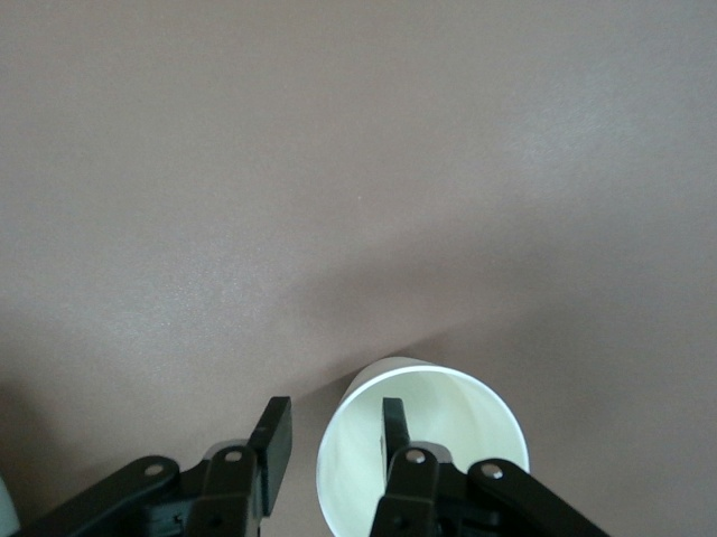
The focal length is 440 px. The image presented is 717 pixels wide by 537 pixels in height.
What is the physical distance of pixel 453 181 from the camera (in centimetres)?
24.3

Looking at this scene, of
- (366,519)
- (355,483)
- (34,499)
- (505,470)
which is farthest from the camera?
(34,499)

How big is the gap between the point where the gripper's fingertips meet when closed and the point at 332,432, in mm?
10

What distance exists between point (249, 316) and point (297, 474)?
0.296ft

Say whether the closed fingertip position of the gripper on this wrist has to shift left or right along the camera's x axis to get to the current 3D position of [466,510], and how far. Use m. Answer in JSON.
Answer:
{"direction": "right", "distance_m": 0.036}

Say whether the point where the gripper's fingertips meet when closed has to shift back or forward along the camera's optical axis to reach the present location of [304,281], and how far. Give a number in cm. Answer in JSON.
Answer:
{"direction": "forward", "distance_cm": 7.4}

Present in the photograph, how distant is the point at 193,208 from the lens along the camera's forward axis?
0.237m

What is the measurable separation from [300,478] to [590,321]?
0.183m

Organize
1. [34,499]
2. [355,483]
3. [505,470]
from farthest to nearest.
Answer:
[34,499]
[355,483]
[505,470]

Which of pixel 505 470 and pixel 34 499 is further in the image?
pixel 34 499

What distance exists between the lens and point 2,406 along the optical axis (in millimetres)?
230

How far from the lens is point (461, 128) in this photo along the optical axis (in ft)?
0.800

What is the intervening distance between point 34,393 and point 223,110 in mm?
184

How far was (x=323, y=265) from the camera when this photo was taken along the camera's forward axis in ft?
0.783

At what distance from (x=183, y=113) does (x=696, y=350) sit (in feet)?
1.043

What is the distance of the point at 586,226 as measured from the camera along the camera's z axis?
0.245m

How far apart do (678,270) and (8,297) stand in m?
0.372

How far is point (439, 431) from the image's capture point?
22.6 centimetres

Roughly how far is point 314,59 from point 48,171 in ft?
0.518

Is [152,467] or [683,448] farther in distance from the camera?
[683,448]

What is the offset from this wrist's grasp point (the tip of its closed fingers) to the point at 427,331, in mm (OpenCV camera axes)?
(46, -30, 75)

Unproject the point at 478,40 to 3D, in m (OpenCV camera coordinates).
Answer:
(0.067, -0.133, 0.246)

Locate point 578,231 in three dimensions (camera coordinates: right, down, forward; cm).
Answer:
(12.3, -2.4, 24.4)

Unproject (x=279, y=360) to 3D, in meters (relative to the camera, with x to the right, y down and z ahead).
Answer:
(-0.045, 0.048, 0.236)

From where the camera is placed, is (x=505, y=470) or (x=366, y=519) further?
(x=366, y=519)

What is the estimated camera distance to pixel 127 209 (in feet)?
0.773

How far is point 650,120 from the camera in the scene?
248 millimetres
